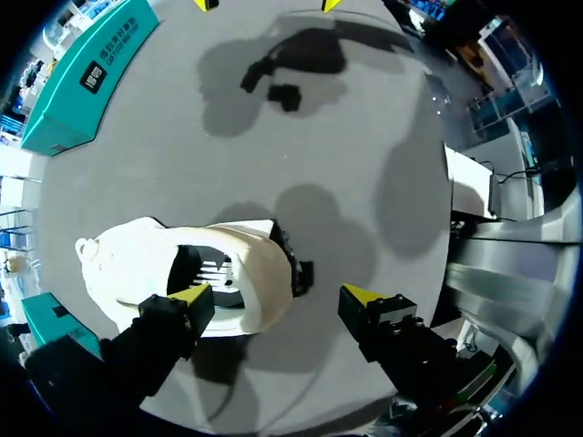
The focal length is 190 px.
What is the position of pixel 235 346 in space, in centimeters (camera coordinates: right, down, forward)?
(-6.2, 16.8, 20.3)

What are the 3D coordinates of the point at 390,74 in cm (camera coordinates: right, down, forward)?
(17.8, -23.9, 21.9)

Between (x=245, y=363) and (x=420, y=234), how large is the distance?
294 millimetres

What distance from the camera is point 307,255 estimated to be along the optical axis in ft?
0.68

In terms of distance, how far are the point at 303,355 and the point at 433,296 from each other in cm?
21.0

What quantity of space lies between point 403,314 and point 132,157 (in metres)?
0.33

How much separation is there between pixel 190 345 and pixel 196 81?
311mm

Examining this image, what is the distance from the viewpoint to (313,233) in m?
0.21

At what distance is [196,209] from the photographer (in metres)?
0.21

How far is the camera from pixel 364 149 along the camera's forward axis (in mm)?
214

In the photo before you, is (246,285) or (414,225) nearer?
(246,285)

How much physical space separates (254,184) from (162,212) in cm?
12.2

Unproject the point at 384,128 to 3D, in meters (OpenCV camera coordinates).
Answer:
(0.137, -0.119, 0.215)

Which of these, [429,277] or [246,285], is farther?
[429,277]

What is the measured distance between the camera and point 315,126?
0.21 m

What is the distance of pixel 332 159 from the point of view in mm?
212

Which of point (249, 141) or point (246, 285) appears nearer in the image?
point (246, 285)

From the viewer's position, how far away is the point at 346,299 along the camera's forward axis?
0.09 meters

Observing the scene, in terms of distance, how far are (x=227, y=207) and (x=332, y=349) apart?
22.4cm

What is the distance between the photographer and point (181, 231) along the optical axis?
12.7 centimetres

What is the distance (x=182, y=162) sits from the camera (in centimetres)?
20.9
